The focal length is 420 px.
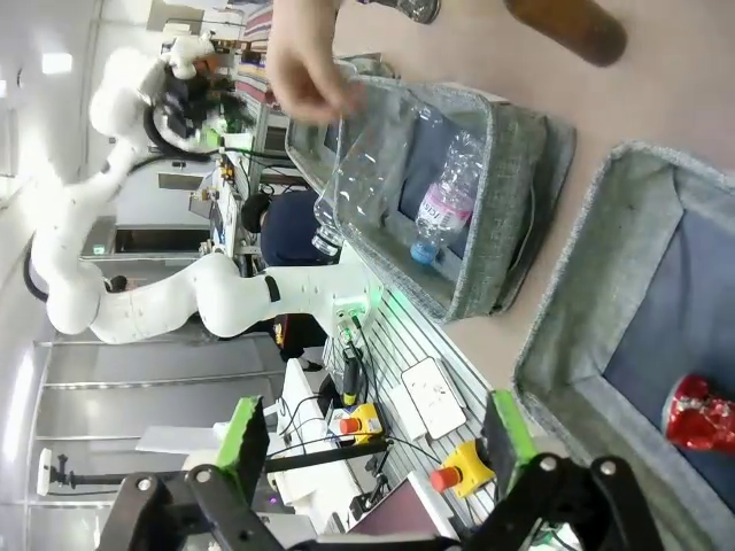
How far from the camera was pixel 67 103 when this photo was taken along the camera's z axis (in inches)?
126.20

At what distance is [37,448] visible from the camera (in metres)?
2.251

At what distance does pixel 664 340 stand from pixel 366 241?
1.242 ft

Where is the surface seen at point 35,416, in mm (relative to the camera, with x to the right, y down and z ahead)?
(-2595, 1028, 2379)

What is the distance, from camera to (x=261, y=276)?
88.0 centimetres

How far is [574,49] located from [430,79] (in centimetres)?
28.0

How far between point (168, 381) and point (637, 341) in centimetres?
379.6

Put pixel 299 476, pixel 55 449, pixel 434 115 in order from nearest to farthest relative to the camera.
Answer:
pixel 434 115 → pixel 299 476 → pixel 55 449

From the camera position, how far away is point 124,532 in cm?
7.0

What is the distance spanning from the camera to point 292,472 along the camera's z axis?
1.106m

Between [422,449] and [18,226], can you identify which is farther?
[18,226]

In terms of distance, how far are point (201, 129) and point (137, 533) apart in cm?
64.1

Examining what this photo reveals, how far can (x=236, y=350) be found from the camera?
4.014 m

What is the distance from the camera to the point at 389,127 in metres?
0.557

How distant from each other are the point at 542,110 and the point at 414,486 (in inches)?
26.62

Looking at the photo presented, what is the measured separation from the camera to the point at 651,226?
0.878 feet

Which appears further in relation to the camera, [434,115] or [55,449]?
[55,449]

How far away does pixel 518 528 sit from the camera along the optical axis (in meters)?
0.074

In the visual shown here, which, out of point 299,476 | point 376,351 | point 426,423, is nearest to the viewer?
point 426,423

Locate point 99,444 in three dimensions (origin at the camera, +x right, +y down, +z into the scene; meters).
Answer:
(-2.087, 1.248, 2.592)

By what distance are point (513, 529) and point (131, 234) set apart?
16.641 ft

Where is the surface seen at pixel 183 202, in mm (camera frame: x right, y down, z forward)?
(-2101, -926, 4359)

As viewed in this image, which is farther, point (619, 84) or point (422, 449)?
point (422, 449)
